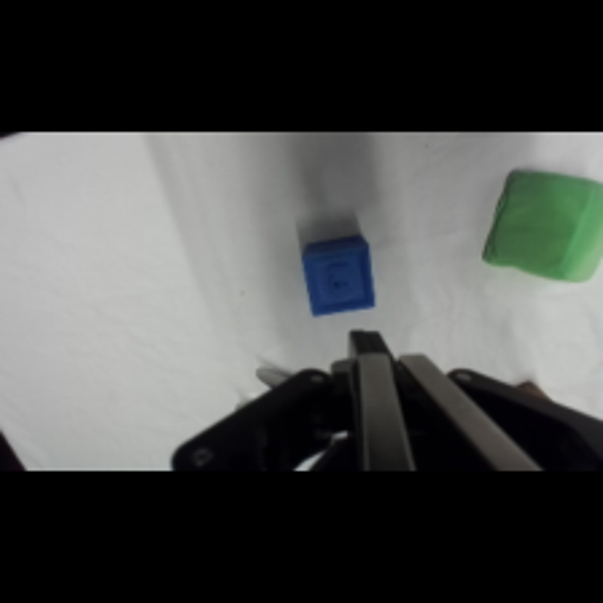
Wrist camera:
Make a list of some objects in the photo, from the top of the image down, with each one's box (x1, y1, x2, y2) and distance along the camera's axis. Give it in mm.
1. green block: [485, 172, 603, 283]; 266 mm
2. blue cube: [304, 237, 374, 315]; 270 mm
3. silver metal object: [256, 369, 291, 388]; 359 mm
4. brown object: [517, 382, 552, 401]; 340 mm

